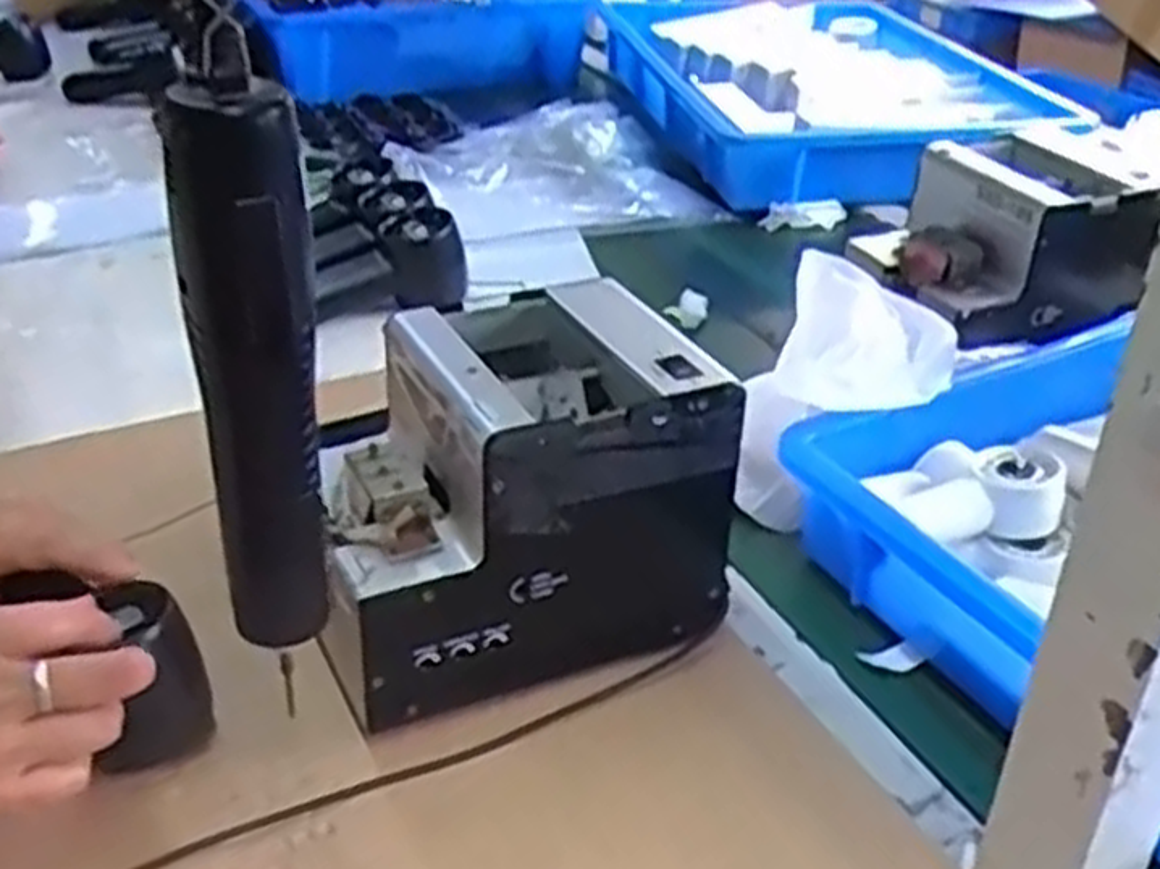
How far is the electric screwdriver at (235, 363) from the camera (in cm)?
38.7
